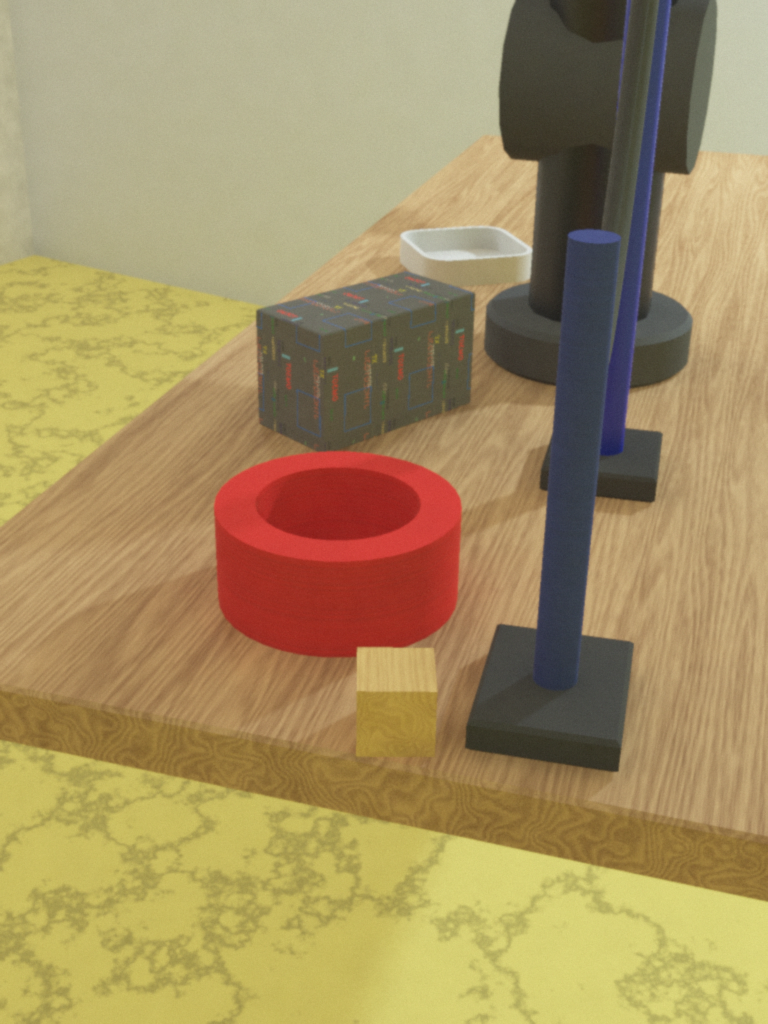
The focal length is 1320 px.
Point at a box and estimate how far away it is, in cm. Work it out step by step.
Pixel: (364, 359)
Edge pixels: (258, 389), (473, 334)
Apparent size = sqrt((473 - 258)**2 + (389 - 334)**2) = 222 px
Real size ~ 13.9 cm
Depth = focal length * real size / apparent size = 1320 * 13.9 / 222 = 82.6 cm
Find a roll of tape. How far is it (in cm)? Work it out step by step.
Pixel: (337, 577)
Edge pixels: (216, 555), (459, 555)
Apparent size = 459 - 216 = 243 px
Real size ~ 10.9 cm
Depth = focal length * real size / apparent size = 1320 * 10.9 / 243 = 59.2 cm
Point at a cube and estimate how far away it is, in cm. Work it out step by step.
Pixel: (396, 702)
Edge pixels: (395, 756), (397, 648)
Apparent size = sqrt((397 - 395)**2 + (756 - 648)**2) = 108 px
Real size ~ 4.2 cm
Depth = focal length * real size / apparent size = 1320 * 4.2 / 108 = 51.3 cm
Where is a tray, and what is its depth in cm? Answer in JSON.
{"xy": [466, 247], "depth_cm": 115.7}
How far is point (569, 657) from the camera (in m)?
0.525
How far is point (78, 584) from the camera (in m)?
0.630
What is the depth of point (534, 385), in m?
0.875
